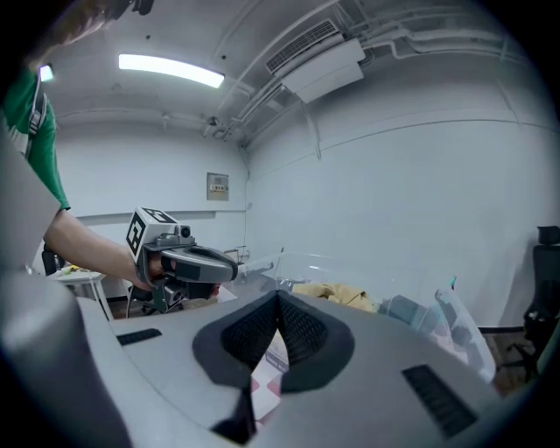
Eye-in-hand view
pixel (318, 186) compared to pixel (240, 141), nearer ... pixel (318, 186)
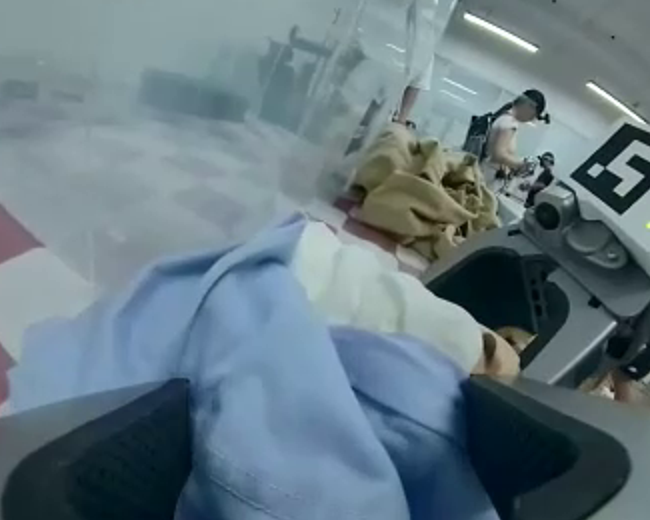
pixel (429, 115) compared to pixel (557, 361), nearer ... pixel (557, 361)
